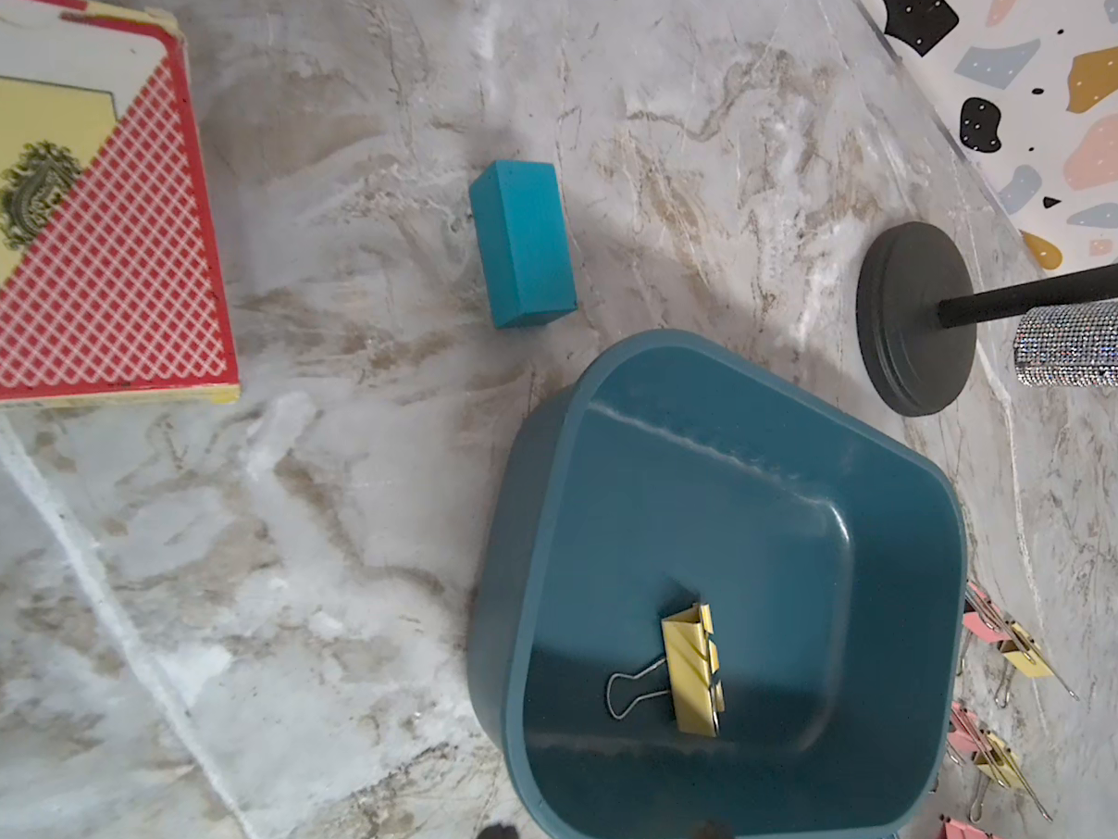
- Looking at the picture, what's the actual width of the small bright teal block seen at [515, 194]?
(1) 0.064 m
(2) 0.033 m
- 2
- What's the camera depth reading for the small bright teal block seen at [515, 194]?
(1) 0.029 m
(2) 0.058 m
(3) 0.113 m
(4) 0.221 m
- 4
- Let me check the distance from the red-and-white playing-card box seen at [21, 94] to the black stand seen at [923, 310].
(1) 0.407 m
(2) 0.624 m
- 1
